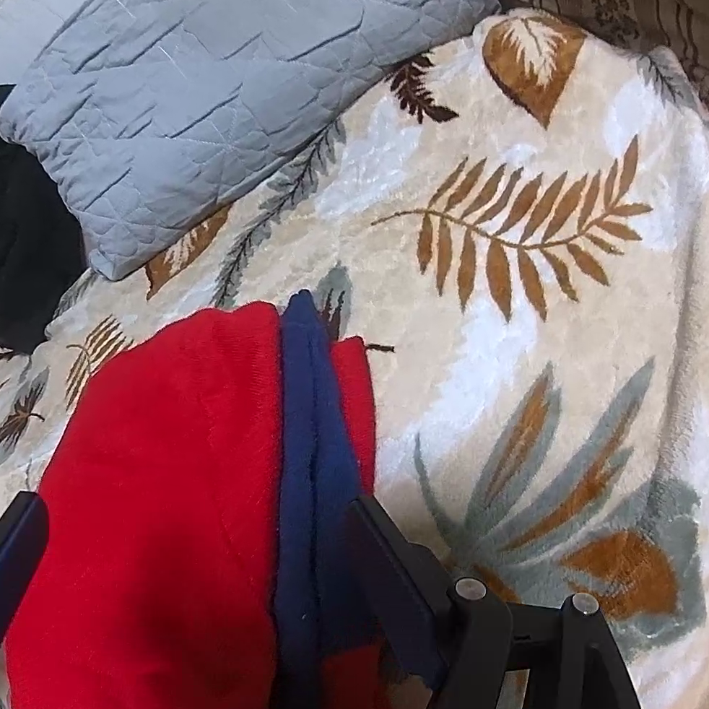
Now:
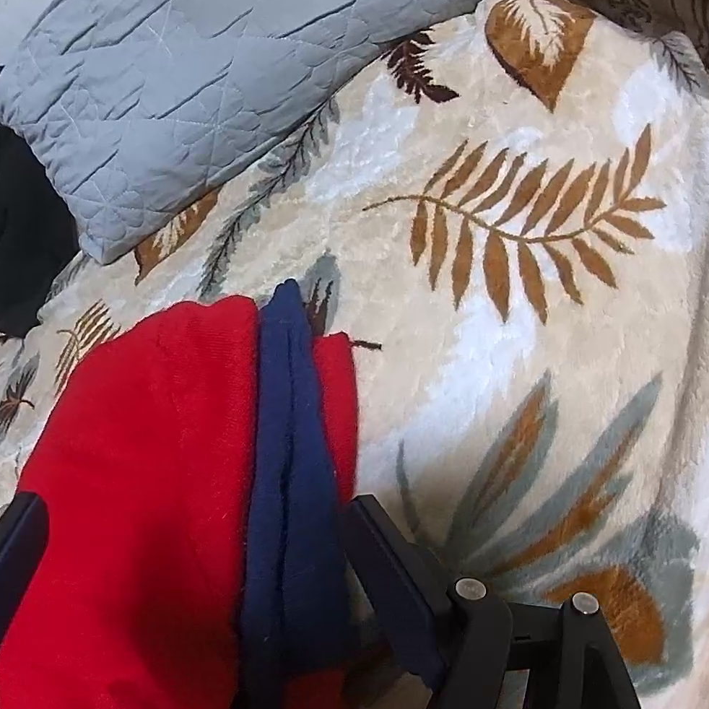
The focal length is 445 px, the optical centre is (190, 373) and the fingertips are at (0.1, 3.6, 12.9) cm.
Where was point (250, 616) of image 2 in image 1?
[284, 599]
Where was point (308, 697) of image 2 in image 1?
[345, 672]
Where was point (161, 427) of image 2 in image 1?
[188, 426]
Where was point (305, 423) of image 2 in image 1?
[328, 419]
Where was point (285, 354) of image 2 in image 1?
[307, 356]
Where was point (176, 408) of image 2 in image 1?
[204, 407]
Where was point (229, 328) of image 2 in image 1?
[252, 332]
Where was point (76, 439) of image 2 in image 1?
[98, 443]
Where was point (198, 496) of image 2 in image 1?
[229, 487]
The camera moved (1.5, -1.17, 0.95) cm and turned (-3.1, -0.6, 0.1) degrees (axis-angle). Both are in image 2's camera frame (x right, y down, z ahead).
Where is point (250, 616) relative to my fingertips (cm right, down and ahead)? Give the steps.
Match in image 1: (284, 599)
Lens distortion: too large to triangulate
Depth by eye ≈ 13.7 cm
Right of the camera ≈ 2.1 cm
Down from the camera ≈ 8.5 cm
From the fingertips = (right, down, depth) - fingertips = (2.1, 8.5, 13.7) - (0.1, 3.6, 12.9) = (2.0, 4.9, 0.8) cm
Would the fingertips close on that exact spot? no
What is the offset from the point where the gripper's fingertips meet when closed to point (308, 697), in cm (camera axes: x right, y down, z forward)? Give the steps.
Match in image 1: (345, 672)
Lens distortion: too large to triangulate
Depth by eye ≈ 11.3 cm
Right of the camera ≈ 3.9 cm
Down from the camera ≈ 10.6 cm
From the fingertips = (right, down, depth) - fingertips = (3.9, 10.6, 11.3) - (0.1, 3.6, 12.9) = (3.8, 7.0, -1.6) cm
Would the fingertips close on that exact spot? no
